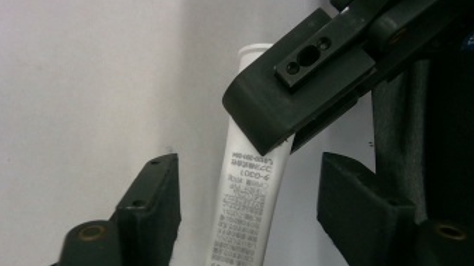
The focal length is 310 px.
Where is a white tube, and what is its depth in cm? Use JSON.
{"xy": [251, 172], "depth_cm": 9.6}
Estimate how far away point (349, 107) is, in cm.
11.7
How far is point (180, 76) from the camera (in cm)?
17.1
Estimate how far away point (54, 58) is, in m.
0.17
